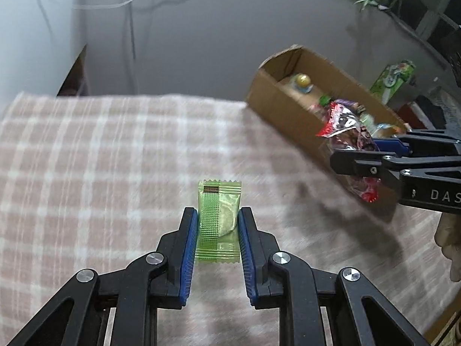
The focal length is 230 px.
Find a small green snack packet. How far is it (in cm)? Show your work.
Position in the image: (218, 218)
Endpoints: (217, 262), (220, 180)
Span in the image = sqrt((220 - 217)**2 + (262 - 180)**2) = 82 px
Real span ~ 4.5 cm
Distance from the camera = focal length * real span / span in the image = 230 * 4.5 / 82 = 12.6 cm
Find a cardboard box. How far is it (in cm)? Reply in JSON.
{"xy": [281, 108], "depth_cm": 27.2}
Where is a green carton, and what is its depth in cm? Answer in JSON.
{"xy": [392, 80], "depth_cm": 71.1}
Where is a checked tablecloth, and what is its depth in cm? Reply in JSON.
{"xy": [90, 168], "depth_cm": 21.0}
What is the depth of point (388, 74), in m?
0.727
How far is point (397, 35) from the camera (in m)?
0.596
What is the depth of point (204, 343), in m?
0.141
